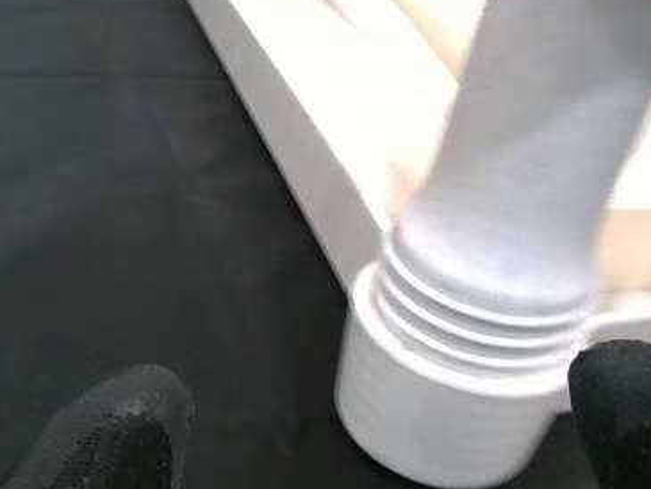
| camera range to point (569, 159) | 150 millimeters |
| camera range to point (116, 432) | 78 millimeters |
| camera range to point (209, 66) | 399 millimeters |
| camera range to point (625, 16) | 132 millimeters |
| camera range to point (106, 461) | 73 millimeters |
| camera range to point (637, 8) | 130 millimeters |
